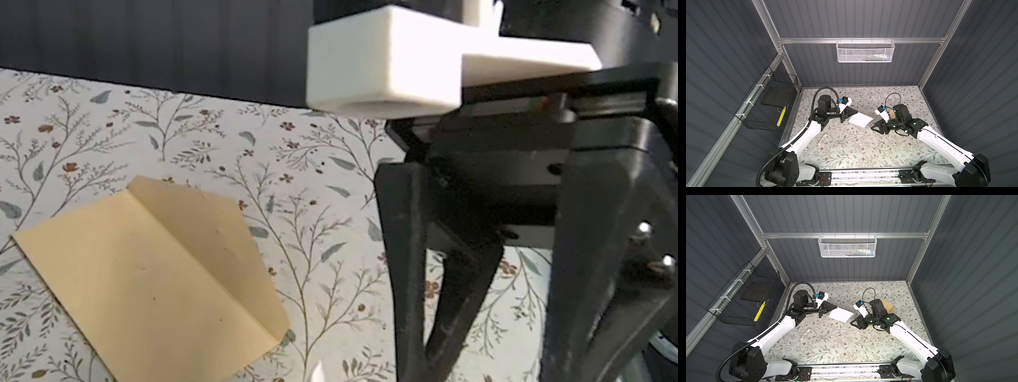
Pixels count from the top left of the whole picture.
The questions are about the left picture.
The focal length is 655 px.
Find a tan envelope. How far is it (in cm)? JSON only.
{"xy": [150, 298], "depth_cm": 50.5}
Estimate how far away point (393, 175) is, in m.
0.23
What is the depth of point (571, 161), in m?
0.19
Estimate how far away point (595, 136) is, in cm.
18.8
